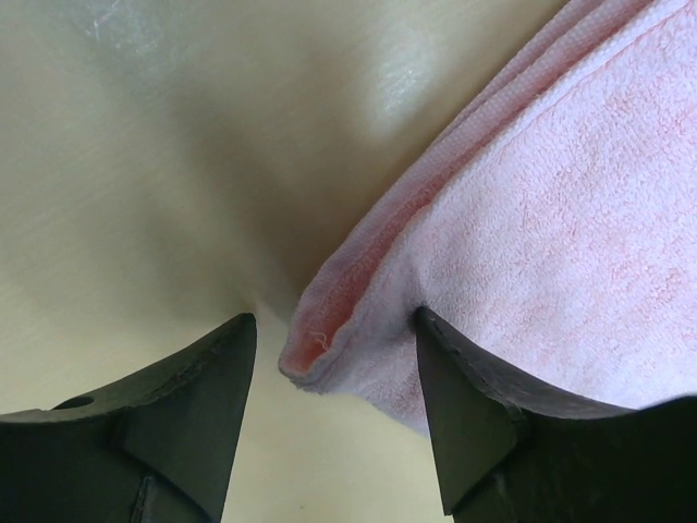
Give the depth of point (632,142) relative to the camera. Give it in cm. Answer: ~12.8 centimetres
Give the depth of point (139,257) relative to the camera. Give it in cm. Answer: ~13.6 centimetres
Give the depth of point (677,319) relative to the camera. Give it in cm. Answer: ~16.8 centimetres
